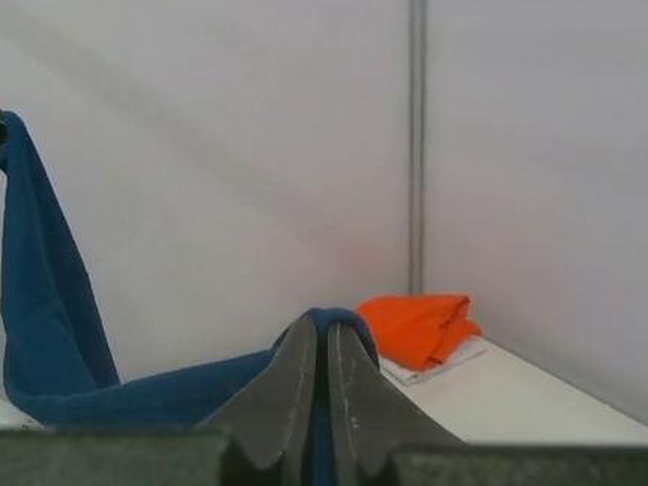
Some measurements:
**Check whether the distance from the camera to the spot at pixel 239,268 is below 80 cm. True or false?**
False.

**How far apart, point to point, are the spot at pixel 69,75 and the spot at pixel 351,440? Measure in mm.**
Approx. 895 mm.

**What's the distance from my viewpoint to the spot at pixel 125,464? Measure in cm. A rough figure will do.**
Approx. 3 cm.

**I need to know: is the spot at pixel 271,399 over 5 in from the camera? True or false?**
False.

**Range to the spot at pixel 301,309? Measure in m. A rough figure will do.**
Approx. 1.20 m.

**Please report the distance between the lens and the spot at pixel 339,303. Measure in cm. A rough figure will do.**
Approx. 125 cm.

